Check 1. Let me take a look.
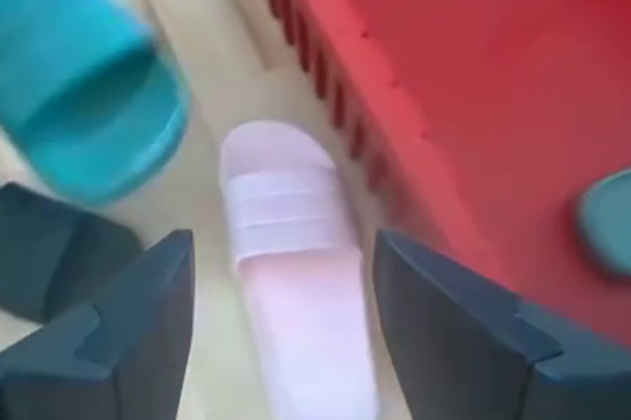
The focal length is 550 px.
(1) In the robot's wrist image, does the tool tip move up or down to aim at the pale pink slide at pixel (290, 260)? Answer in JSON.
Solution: {"value": "down"}
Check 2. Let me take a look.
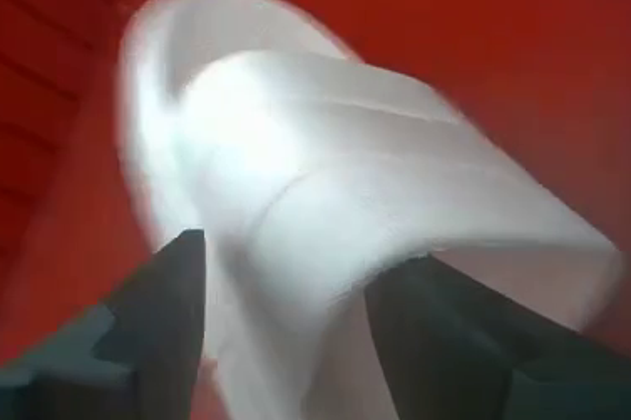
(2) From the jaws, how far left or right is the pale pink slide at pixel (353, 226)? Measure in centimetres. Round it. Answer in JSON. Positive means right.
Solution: {"right_cm": 1}
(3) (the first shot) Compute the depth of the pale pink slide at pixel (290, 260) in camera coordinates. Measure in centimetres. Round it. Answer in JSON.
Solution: {"value_cm": 44}
